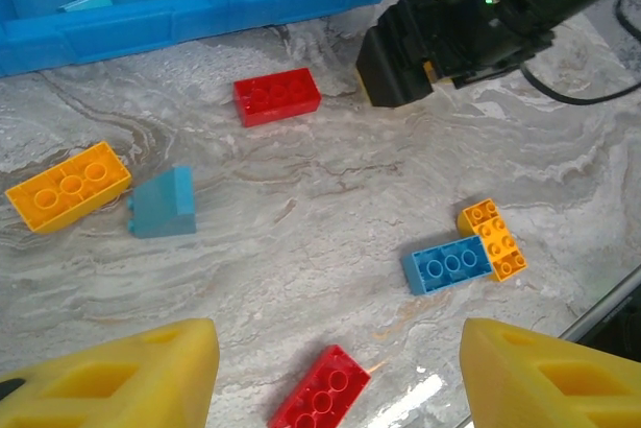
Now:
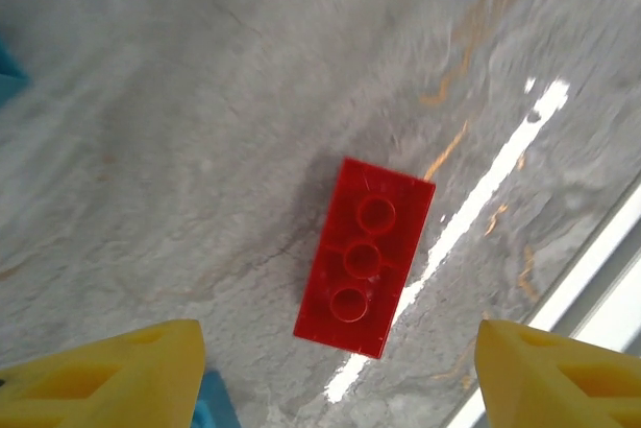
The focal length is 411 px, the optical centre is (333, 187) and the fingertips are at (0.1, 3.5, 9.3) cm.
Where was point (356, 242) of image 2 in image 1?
[322, 391]
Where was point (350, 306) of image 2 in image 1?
[306, 427]
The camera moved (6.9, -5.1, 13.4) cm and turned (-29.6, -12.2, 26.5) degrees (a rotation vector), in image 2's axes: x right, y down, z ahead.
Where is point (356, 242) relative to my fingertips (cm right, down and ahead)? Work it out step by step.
Match in image 1: (322, 391)
Lens distortion: small
Without the rotation = (322, 391) rotated by (29.6, 12.2, -26.5) degrees = (446, 138)
Disparity in y = 138 − 242 = -104 px
Pixels from centre = 138 − 187 = -49 px
Depth = (focal length × move down − pixels from centre × move ahead) / disparity = (411 × (-5.1) − (-49) × 13.4) / (-104) = (-2096.1 − (-656.6)) / (-104) = -1439.5 / (-104) = 13.8 cm
Right of the camera = (x − centre x) × depth / focal length = (356 − 333) × 13.8 / 411 = 0.8 cm
Down from the camera = (y − centre y) × depth / focal length = (242 − 187) × 13.8 / 411 = 1.8 cm
Offset = (right, down, depth) − fingertips = (0.8, 1.8, 13.8) − (0.1, 3.5, 9.3) = (0.7, -1.7, 4.5) cm
Between the fingers? no
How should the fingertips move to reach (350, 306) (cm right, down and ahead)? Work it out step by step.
Match in image 1: (306, 427)
Lens distortion: small
Without the rotation = (306, 427) rotated by (29.6, 12.2, -26.5) degrees = (443, 170)
Disparity in y = 170 − 306 = -136 px
Pixels from centre = 170 − 187 = -17 px
Depth = (focal length × move down − pixels from centre × move ahead) / disparity = (411 × (-5.1) − (-17) × 13.4) / (-136) = (-2096.1 − (-227.8)) / (-136) = -1868.3 / (-136) = 13.7 cm
Right of the camera = (x − centre x) × depth / focal length = (350 − 333) × 13.7 / 411 = 0.6 cm
Down from the camera = (y − centre y) × depth / focal length = (306 − 187) × 13.7 / 411 = 4.0 cm
Offset = (right, down, depth) − fingertips = (0.6, 4.0, 13.7) − (0.1, 3.5, 9.3) = (0.5, 0.5, 4.4) cm
Between the fingers? no
